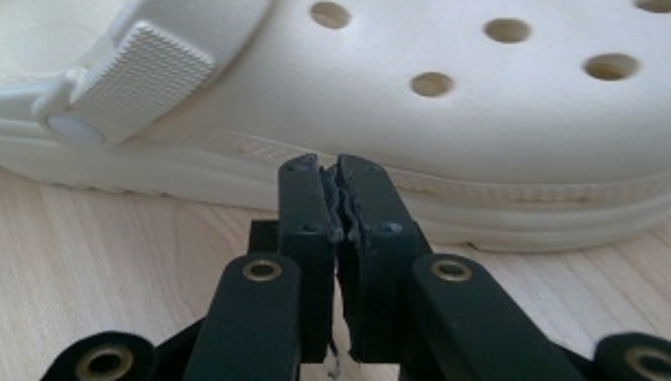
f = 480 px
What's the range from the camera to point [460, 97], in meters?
0.105
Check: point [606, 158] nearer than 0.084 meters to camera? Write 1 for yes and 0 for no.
0
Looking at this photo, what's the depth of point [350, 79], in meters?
0.107
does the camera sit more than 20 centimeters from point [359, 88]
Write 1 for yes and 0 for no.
0
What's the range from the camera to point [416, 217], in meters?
0.143
